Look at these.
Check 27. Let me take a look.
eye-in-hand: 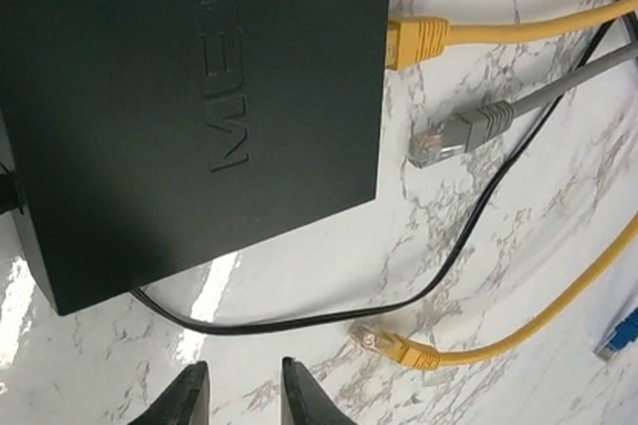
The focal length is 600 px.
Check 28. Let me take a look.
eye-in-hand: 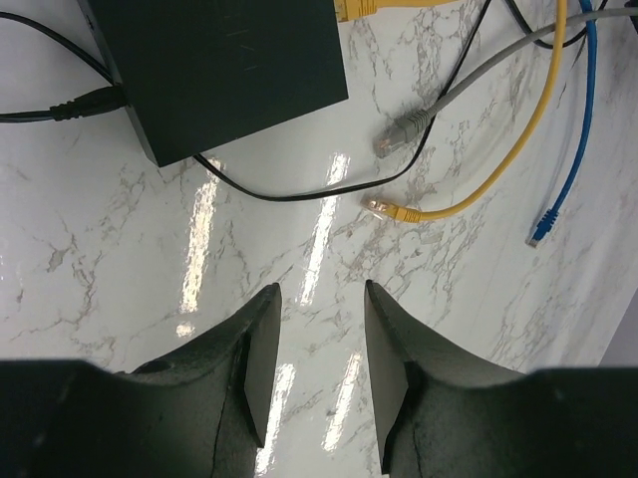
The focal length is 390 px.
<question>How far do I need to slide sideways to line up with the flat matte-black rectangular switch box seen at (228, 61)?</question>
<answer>3.8 centimetres left</answer>
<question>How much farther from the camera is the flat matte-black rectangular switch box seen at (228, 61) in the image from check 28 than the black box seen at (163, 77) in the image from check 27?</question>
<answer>3.2 centimetres</answer>
